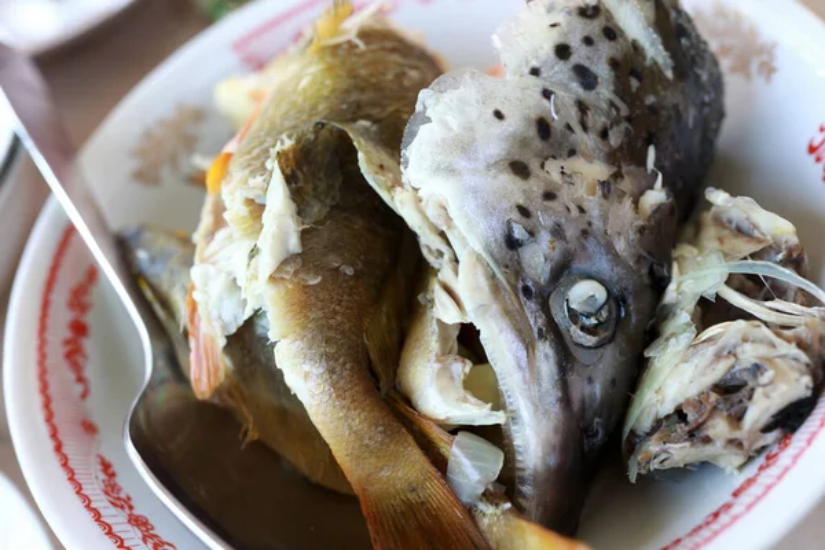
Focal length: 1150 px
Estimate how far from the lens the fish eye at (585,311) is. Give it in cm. Estimated at 27.3cm.
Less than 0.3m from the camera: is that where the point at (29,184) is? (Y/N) N
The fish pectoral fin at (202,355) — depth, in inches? That's 12.7in.
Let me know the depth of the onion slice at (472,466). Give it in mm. Approximately 275mm.
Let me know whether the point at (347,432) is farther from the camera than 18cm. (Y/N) Y
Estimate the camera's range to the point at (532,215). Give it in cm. Estimated at 27.3cm.
